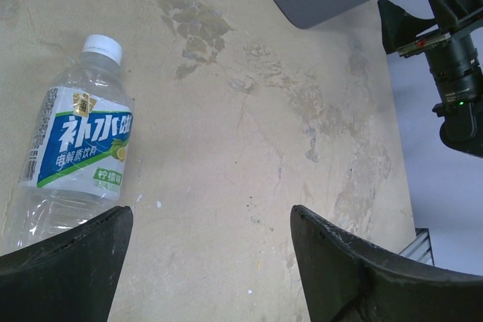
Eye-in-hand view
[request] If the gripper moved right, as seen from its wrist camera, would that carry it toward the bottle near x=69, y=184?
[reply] No
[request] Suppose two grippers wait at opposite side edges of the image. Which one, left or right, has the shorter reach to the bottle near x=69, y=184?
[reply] Left
